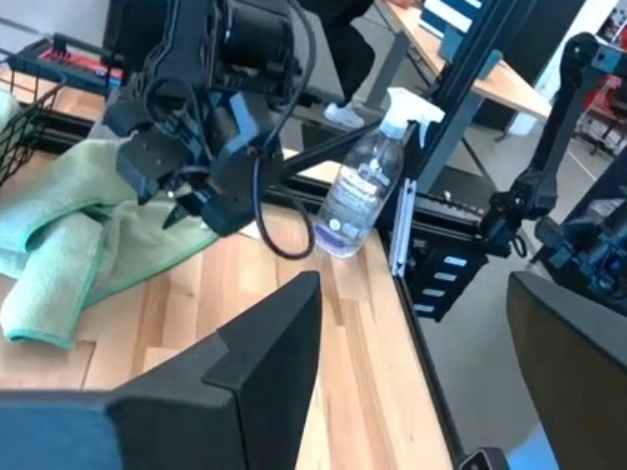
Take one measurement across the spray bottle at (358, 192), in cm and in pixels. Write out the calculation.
Physical size ~ 25.4 cm
Endpoints: (324, 248), (419, 97)
Size in the image = sqrt((419 - 324)**2 + (248 - 97)**2) = 178 px
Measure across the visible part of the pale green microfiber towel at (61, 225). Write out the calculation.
Physical size ~ 13.9 cm
Endpoints: (30, 182), (111, 293)
Size in the image = sqrt((111 - 30)**2 + (293 - 182)**2) = 137 px
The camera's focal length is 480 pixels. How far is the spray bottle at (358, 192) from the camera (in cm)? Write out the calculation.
Depth = focal length * physical size / size in the image = 480 * 25.4 / 178 = 68.5 cm
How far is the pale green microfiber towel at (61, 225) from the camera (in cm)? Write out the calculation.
Depth = focal length * physical size / size in the image = 480 * 13.9 / 137 = 48.7 cm
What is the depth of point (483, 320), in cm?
224.9
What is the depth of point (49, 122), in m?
0.646
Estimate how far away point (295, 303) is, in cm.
8.8
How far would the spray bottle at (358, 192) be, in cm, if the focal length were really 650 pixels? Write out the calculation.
Depth = focal length * physical size / size in the image = 650 * 25.4 / 178 = 92.8 cm
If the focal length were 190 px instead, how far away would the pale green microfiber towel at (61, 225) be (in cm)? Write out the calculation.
Depth = focal length * physical size / size in the image = 190 * 13.9 / 137 = 19.3 cm
